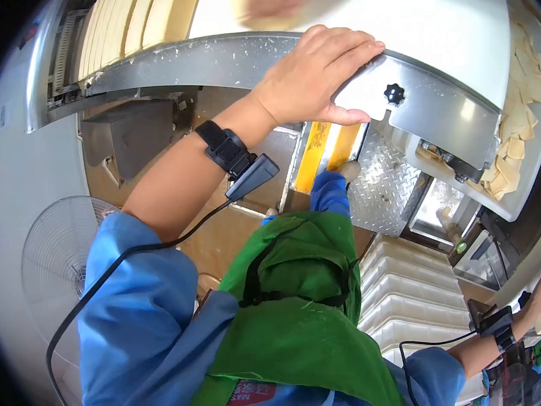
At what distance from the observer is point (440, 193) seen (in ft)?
3.070

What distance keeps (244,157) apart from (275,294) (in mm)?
241

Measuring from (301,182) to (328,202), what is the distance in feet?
1.258

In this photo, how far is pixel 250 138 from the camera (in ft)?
0.718

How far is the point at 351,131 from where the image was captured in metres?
0.949

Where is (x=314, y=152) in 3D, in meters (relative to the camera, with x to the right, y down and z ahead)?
(0.227, -0.269, 1.056)

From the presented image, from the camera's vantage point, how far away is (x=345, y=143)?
3.255ft

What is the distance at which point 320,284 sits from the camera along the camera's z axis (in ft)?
1.224

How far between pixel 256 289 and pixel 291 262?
114 millimetres

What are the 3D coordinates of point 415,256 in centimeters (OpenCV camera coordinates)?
(86.7, 32.0, 100.6)

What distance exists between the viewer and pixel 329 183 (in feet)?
3.006

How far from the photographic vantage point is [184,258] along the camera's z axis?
0.224 meters

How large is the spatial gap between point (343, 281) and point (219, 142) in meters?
0.384

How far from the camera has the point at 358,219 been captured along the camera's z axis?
45.29 inches

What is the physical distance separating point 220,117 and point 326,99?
114 mm

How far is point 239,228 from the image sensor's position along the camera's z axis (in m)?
1.831

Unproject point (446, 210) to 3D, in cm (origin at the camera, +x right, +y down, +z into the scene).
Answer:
(108.9, 3.6, 95.4)
